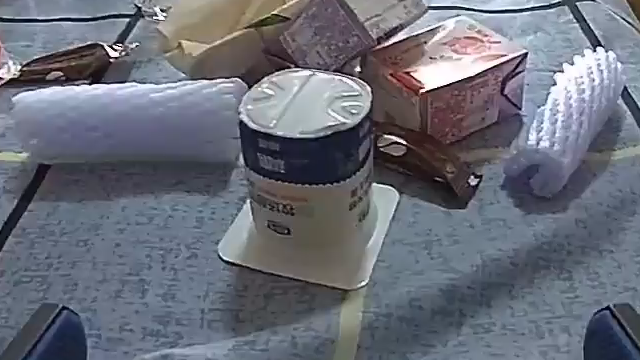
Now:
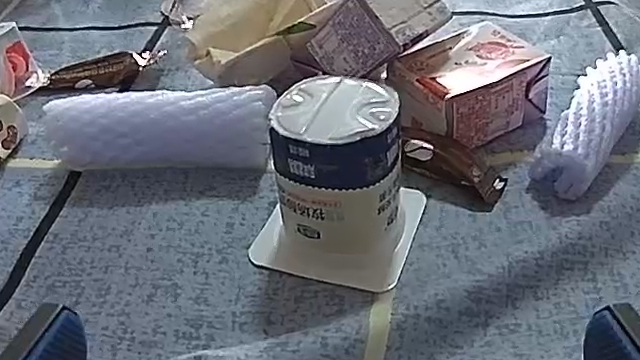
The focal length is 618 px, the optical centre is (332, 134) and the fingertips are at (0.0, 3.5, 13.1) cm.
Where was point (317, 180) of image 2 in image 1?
[287, 175]
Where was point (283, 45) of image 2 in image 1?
[256, 38]
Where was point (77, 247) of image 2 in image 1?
[45, 241]
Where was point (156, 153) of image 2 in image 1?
[125, 146]
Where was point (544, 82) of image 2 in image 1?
[520, 78]
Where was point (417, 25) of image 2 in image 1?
[392, 18]
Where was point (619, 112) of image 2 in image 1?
[596, 109]
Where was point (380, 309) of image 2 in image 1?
[351, 307]
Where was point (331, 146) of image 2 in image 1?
[302, 140]
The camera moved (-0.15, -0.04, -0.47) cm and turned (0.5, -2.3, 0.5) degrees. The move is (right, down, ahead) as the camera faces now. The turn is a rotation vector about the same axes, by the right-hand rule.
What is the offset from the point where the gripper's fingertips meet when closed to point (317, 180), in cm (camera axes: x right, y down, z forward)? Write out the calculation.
In image 1: (287, 175)
Lens distortion: small
Corrected for the turn = (287, 175) rotated by (-0.5, 2.3, -0.5) degrees = (312, 181)
Parallax in x = 312 − 317 = -5 px, too small to triangulate
Estimated depth ≈ 21.4 cm
Right of the camera = (x − centre x) × depth ÷ focal length = (317 − 332) × 21.4 ÷ 618 = -0.5 cm
Down from the camera = (y − centre y) × depth ÷ focal length = (180 − 134) × 21.4 ÷ 618 = 1.6 cm
Offset = (right, down, depth) − fingertips = (-0.5, 1.6, 21.4) − (0.0, 3.5, 13.1) = (-0.5, -1.9, 8.3) cm
If I closed now, would that point be between the fingertips? no
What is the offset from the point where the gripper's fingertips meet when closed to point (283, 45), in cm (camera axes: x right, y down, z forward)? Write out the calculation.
In image 1: (256, 38)
Lens distortion: small
Corrected for the turn = (256, 38) rotated by (-0.5, 2.3, -0.5) degrees = (280, 44)
Parallax in x = 280 − 283 = -3 px, too small to triangulate
Estimated depth ≈ 32.5 cm
Right of the camera = (x − centre x) × depth ÷ focal length = (283 − 332) × 32.5 ÷ 618 = -2.6 cm
Down from the camera = (y − centre y) × depth ÷ focal length = (45 − 134) × 32.5 ÷ 618 = -4.7 cm
Offset = (right, down, depth) − fingertips = (-2.6, -4.7, 32.5) − (0.0, 3.5, 13.1) = (-2.6, -8.2, 19.4) cm
If I closed now, would that point be between the fingertips? no
